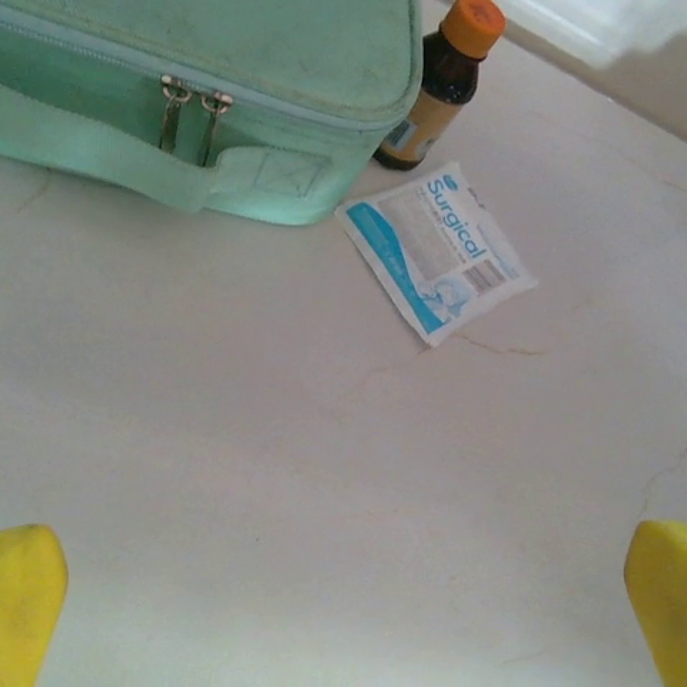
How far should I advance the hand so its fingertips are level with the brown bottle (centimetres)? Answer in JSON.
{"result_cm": 24.6}
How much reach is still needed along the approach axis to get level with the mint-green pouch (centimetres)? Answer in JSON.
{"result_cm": 17.2}
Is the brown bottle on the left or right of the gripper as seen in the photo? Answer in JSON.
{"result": "right"}
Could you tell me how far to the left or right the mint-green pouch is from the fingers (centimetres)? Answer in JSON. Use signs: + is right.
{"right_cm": -3.6}
